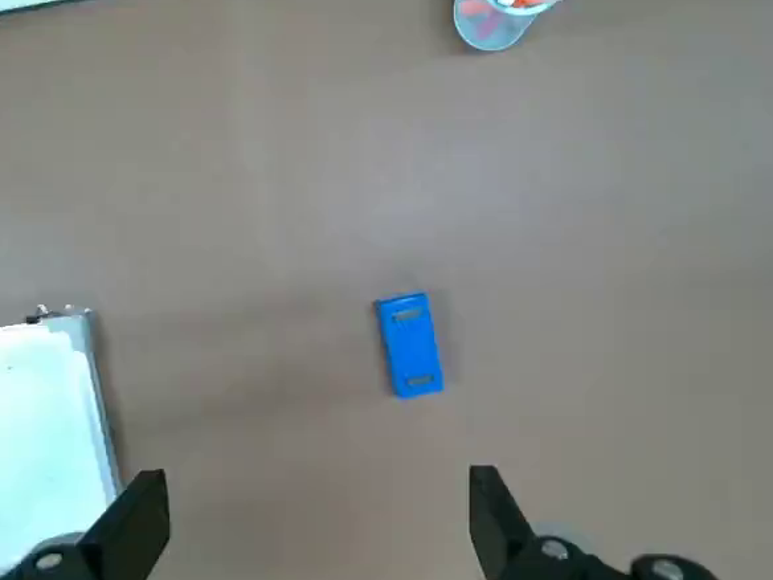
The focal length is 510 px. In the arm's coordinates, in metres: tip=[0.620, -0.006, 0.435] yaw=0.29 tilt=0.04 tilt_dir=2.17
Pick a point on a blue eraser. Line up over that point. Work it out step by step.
Blue eraser: at (407, 327)
Spot straight below the gripper: (350, 311)
Offset right in the image ≈ 0.061 m
Offset up in the image ≈ -0.015 m
Image right, in the arm's axes = (cos(yaw), sin(yaw)) = (cos(0.29), sin(0.29)) = (0.958, 0.286)
Image up, in the arm's axes = (-sin(yaw), cos(yaw)) = (-0.286, 0.958)
Move = offset right · image right + offset up · image up = 0.061 · (0.958, 0.286) + (-0.015) · (-0.286, 0.958) = (0.063, 0.003) m
Target = tip + move = (0.620, -0.006) + (0.063, 0.003) = (0.683, -0.003) m
Length of the move = √(0.063² + 0.003²) = 0.063 m
Lined up to begin with (within 0.02 m)? 0.063 ≥ 0.02, so no
